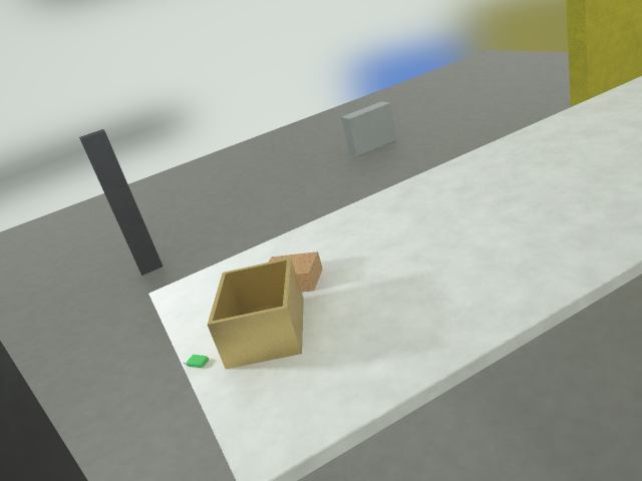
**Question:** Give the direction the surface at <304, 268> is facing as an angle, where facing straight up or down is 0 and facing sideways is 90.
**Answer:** 1 deg

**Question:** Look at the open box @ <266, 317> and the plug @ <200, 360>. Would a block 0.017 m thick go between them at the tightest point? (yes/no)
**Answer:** Yes

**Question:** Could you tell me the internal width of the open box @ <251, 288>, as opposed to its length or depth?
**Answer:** 0.130 m

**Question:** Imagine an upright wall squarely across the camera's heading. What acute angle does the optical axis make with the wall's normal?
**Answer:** 26 deg

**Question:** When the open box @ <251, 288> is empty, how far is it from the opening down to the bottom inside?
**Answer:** 0.096 m

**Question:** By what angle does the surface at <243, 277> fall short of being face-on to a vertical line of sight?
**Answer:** 90 deg

